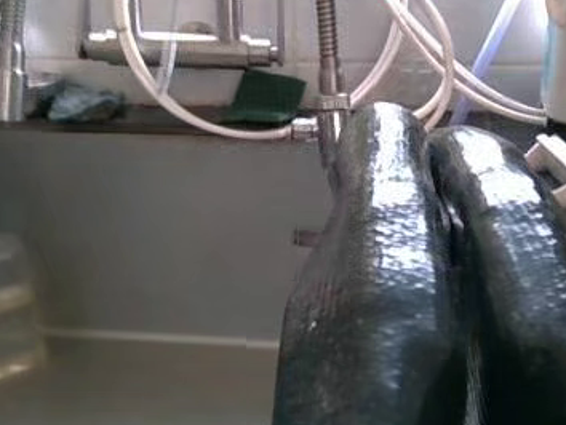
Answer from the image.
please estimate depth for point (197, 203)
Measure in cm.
60.3 cm
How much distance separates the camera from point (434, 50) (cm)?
48.9 cm
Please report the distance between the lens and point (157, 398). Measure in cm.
60.9 cm
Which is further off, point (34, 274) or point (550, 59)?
point (34, 274)
